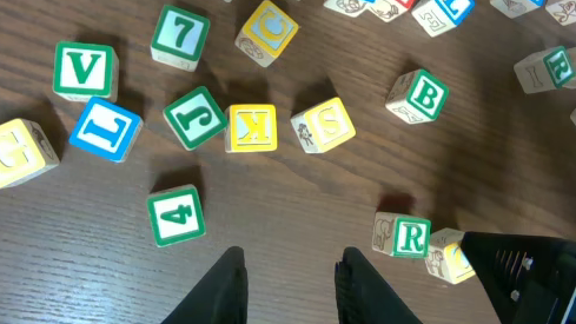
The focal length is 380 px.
Relative to the block at (10, 151), does the gripper go toward or away from it when sliding slightly left in the camera's view?
Toward.
Measuring horizontal pixel position from the image's left edge, is the blue-lettered cube at (106, 129) nearer to that edge than the block at (10, 151)?
No.
To drag the yellow cube at (324, 127) away from the blue-lettered cube at (106, 129), should I pull it leftward in the picture?
No.
